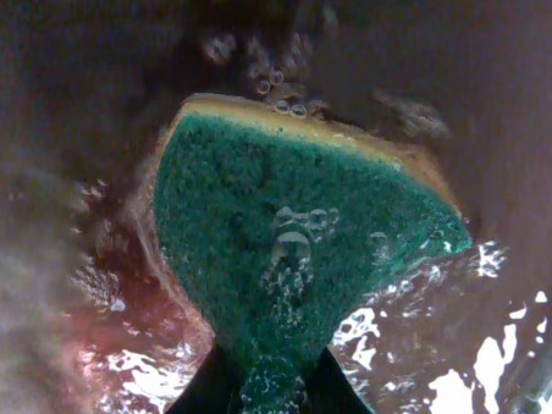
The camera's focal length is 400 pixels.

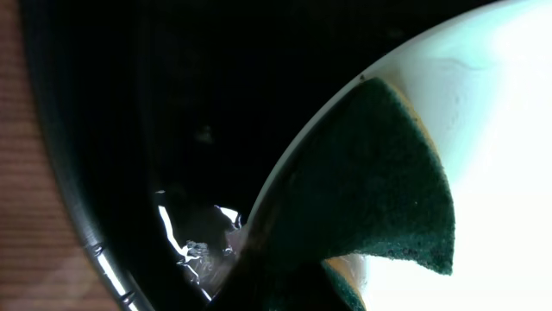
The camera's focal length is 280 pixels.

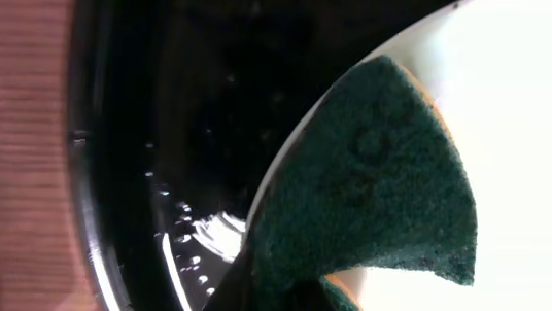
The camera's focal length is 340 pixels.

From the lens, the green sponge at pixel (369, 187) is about 9.3 cm away.
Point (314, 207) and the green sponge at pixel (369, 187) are 1.7 cm apart.
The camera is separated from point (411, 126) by 9.4 cm.
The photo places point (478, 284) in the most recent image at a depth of 12.3 cm.
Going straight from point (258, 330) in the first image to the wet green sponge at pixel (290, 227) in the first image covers 2.0 cm.
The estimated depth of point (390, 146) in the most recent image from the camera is 9.3 cm.
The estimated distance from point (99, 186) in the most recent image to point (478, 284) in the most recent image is 13.4 cm.
